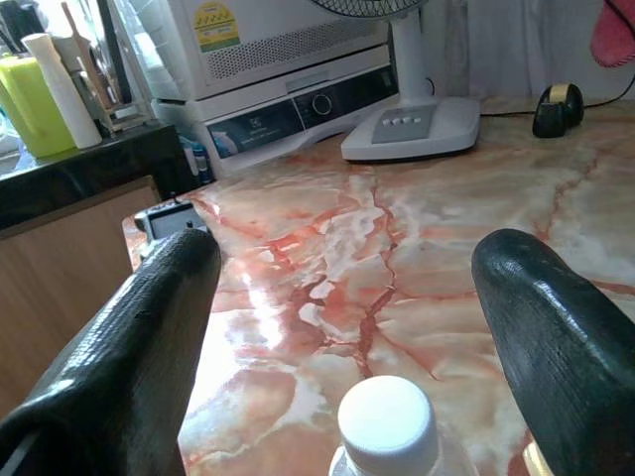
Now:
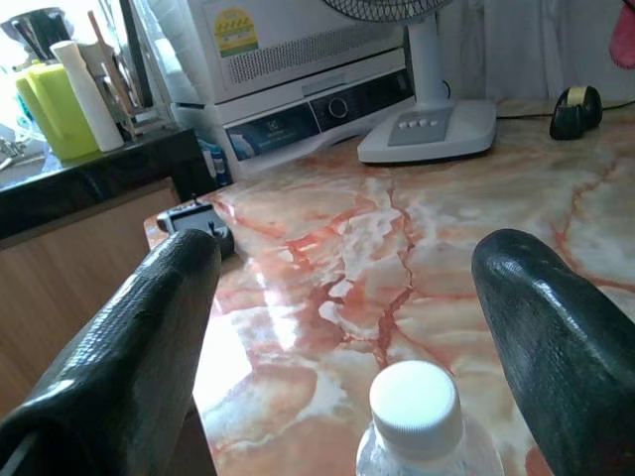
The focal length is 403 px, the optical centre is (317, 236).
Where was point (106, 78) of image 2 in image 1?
[82, 73]
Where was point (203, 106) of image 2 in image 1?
[184, 102]
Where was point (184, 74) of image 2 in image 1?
[165, 70]
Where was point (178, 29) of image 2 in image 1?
[157, 22]
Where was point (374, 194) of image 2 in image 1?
[357, 193]
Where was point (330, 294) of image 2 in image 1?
[311, 295]
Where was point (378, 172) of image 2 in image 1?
[361, 169]
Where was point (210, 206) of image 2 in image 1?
[190, 205]
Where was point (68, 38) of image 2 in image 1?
[42, 30]
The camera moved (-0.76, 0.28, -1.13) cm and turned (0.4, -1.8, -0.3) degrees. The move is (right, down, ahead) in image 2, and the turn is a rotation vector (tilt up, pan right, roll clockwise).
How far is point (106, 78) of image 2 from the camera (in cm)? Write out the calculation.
In image 1: (82, 73)
Lens distortion: small
Corrected for the turn = (82, 73) rotated by (-0.4, 1.8, 0.3) degrees = (100, 78)
Shift in x = 100 - 106 = -6 px, too small to triangulate
Estimated depth: about 97.2 cm
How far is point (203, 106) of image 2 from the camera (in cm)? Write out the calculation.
In image 1: (184, 102)
Lens distortion: small
Corrected for the turn = (184, 102) rotated by (-0.4, 1.8, 0.3) degrees = (199, 106)
Shift in x = 199 - 203 = -4 px, too small to triangulate
Estimated depth: about 104.1 cm
